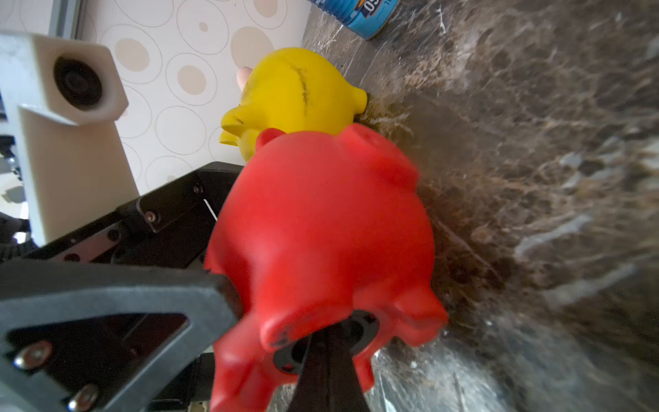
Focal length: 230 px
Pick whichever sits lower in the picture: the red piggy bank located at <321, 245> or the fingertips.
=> the fingertips
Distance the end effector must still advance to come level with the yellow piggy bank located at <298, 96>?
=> 4.8in
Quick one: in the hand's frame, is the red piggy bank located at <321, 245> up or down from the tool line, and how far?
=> up by 1.8in
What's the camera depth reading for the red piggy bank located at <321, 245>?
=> 2.8in
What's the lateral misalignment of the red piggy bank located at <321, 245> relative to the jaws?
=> left by 0.1in
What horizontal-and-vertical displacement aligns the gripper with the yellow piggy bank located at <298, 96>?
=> left by 0.9in and up by 3.1in
